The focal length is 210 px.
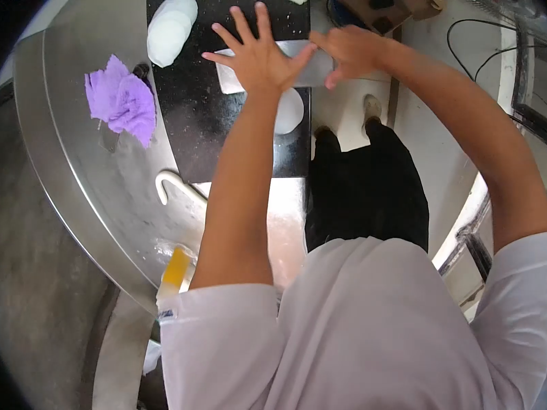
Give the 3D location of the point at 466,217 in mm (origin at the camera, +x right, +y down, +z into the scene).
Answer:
(656, 33, 491)

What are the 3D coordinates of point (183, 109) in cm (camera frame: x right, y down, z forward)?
(-18.6, -19.4, 36.9)

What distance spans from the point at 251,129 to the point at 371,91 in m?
1.09

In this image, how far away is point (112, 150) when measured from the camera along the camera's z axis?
0.46 m

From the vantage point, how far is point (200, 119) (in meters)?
0.38

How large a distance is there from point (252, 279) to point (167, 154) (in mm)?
419

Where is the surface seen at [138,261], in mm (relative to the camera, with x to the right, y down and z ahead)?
(-656, 260, 837)

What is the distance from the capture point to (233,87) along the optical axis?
0.33 metres

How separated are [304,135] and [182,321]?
0.38m

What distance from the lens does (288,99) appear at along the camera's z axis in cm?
35.1

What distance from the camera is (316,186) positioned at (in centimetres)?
65.7

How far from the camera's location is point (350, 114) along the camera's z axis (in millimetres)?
1134

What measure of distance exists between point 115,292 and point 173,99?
151.1 cm

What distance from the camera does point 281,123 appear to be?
388 millimetres

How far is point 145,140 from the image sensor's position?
0.44 m

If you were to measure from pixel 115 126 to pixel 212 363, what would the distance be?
1.694 ft

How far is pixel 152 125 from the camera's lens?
1.351 ft
